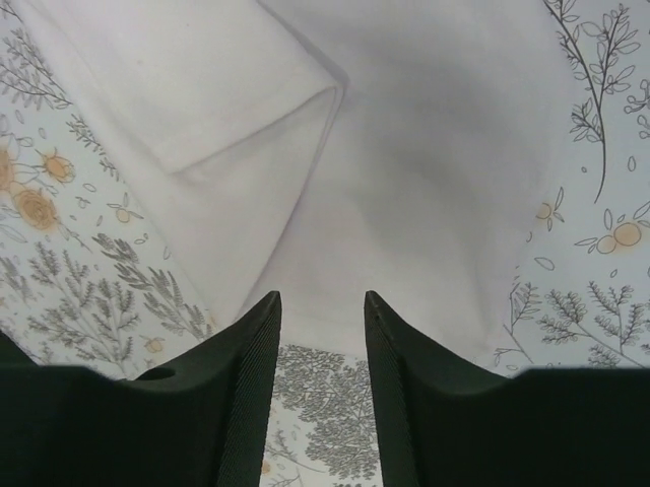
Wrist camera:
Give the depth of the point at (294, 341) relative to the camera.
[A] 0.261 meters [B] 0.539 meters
A
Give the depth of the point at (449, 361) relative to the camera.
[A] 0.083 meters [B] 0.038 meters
A
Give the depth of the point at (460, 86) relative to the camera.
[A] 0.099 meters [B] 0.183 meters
B
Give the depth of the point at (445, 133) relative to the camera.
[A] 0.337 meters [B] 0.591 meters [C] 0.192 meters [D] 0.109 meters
C
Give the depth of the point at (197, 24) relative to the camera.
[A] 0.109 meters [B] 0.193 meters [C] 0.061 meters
B
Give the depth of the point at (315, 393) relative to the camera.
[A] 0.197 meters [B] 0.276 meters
B
